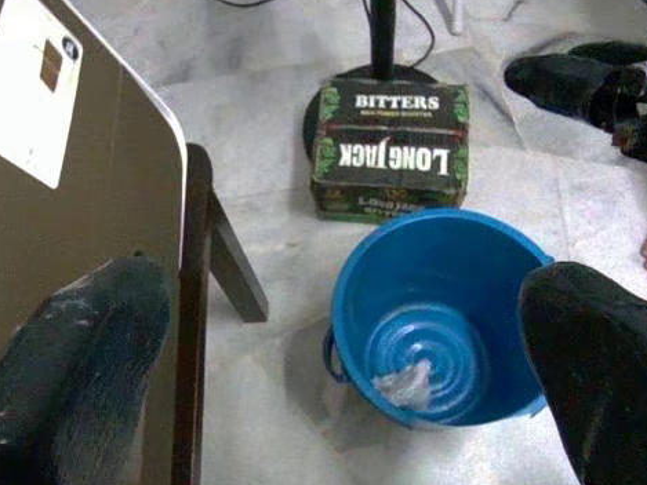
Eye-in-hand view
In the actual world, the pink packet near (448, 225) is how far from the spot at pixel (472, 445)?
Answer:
I'd need a view that shows the pink packet, and this one doesn't.
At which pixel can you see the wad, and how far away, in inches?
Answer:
(403, 386), 31.7 in
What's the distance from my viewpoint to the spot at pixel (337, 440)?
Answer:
roughly 32.0 in
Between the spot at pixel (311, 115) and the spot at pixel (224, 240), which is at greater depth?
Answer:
the spot at pixel (311, 115)
